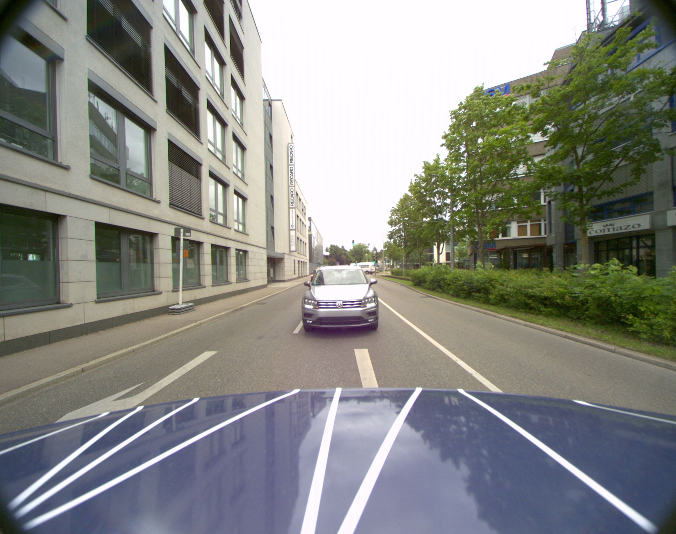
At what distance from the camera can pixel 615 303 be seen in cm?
479

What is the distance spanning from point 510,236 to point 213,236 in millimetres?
29270

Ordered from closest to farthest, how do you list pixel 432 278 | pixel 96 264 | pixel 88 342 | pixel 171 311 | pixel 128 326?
pixel 88 342, pixel 96 264, pixel 128 326, pixel 171 311, pixel 432 278

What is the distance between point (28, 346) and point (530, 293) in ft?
39.0

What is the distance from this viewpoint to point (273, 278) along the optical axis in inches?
1010

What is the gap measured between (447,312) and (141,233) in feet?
35.1

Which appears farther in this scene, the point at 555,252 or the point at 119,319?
the point at 555,252

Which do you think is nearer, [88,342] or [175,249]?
[88,342]

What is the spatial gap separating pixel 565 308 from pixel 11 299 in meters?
11.9

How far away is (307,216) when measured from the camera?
4648cm

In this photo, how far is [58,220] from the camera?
17.1ft

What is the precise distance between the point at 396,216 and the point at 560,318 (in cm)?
3724

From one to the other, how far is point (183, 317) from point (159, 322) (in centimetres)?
75

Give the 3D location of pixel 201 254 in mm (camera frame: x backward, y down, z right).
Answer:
(-10688, -668, -6220)

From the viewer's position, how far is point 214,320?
8.09 m

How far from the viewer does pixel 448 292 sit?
12.2 meters

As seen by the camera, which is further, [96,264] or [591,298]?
[96,264]

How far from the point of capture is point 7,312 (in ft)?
14.9

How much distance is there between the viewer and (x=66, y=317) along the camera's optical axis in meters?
5.30

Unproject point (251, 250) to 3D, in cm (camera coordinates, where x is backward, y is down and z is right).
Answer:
(-1646, -129, -610)

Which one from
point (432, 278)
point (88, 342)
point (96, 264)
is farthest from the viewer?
point (432, 278)

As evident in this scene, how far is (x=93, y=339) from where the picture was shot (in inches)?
230

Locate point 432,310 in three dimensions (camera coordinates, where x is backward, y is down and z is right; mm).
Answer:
(-9235, 1602, 3602)
